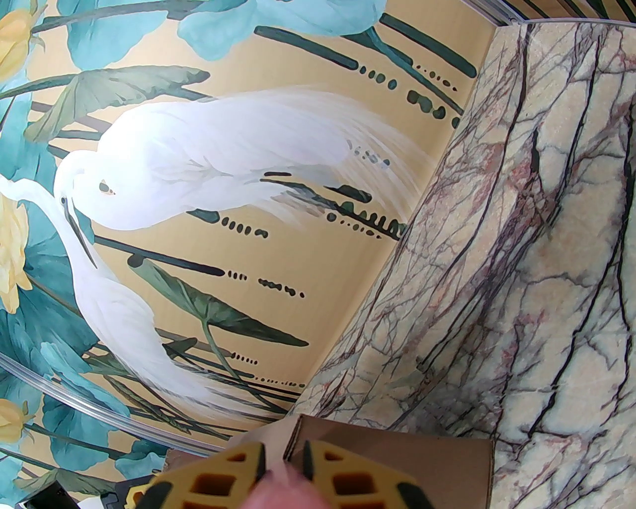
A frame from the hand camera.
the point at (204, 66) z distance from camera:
39 cm.
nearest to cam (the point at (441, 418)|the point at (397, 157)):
The point at (441, 418).
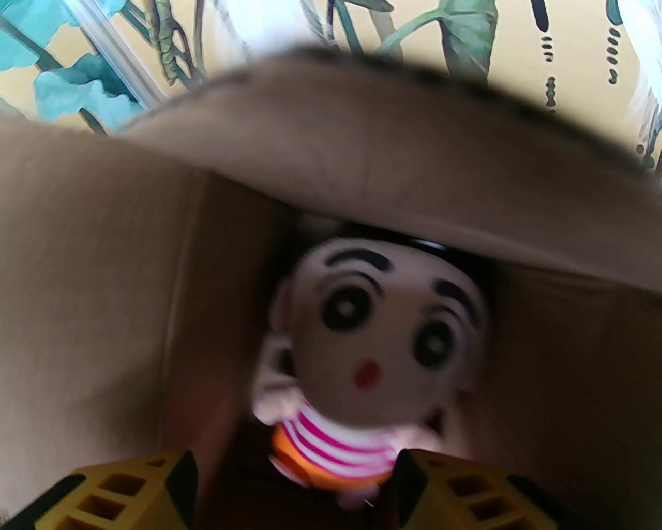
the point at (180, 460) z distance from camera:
8 cm.
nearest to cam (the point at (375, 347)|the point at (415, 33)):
The point at (375, 347).
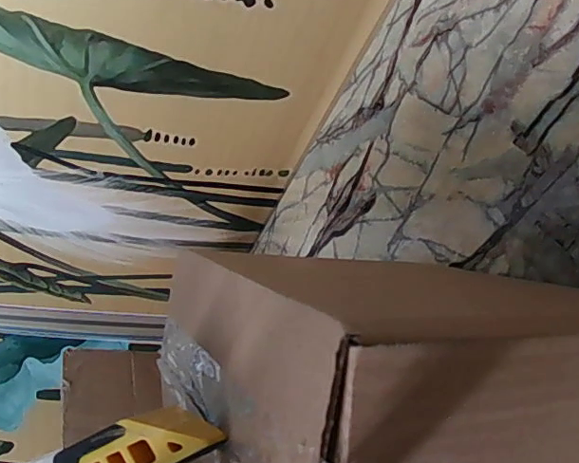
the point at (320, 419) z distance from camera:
16 cm.
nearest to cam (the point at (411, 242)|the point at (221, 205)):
The point at (411, 242).
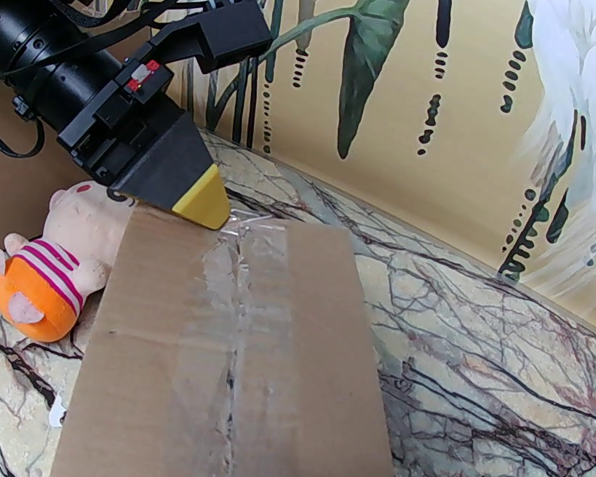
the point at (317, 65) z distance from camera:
61 cm.
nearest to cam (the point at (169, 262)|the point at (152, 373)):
The point at (152, 373).
